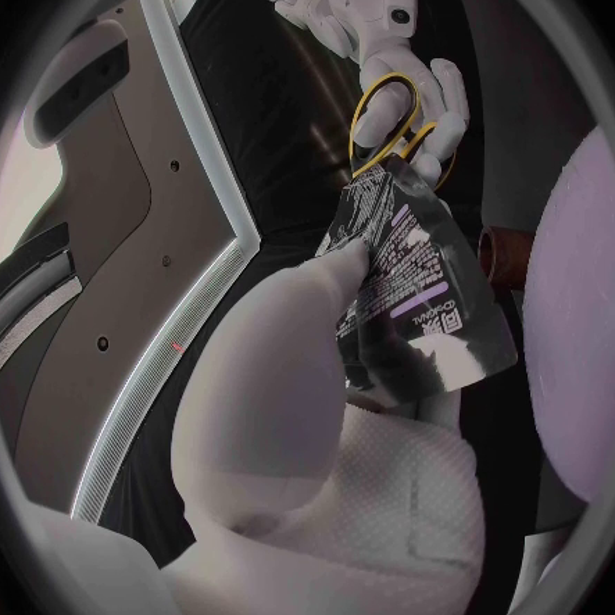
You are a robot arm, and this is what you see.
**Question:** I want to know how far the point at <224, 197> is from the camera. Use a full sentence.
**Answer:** Seen from the camera, the point at <224, 197> lies at a depth of 119.3 cm.

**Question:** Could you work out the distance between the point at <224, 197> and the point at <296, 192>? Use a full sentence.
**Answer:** The estimated distance from the point at <296, 192> to the point at <224, 197> is 53.0 cm.

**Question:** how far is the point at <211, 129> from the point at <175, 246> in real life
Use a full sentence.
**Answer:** The actual distance between the point at <175, 246> and the point at <211, 129> is close to 68.7 cm.

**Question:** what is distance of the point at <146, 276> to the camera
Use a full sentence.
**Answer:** By my estimate, the point at <146, 276> is 88.7 cm from the camera.

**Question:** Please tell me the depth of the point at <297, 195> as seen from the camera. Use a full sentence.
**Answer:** The camera sees the point at <297, 195> at a depth of 116.7 cm.

